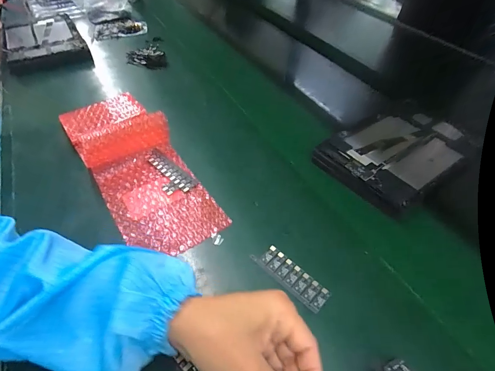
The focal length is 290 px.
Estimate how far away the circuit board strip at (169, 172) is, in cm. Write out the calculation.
Edge pixels: (150, 154), (194, 187)
Physical size ~ 8.1 cm
Size in pixels = sqrt((194 - 150)**2 + (187 - 154)**2) = 55 px
Depth = focal length * physical size / size in pixels = 290 * 8.1 / 55 = 42.7 cm
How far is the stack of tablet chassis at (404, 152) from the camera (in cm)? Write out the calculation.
Edge pixels: (312, 161), (476, 142)
Physical size ~ 26.3 cm
Size in pixels = sqrt((476 - 312)**2 + (161 - 142)**2) = 165 px
Depth = focal length * physical size / size in pixels = 290 * 26.3 / 165 = 46.2 cm
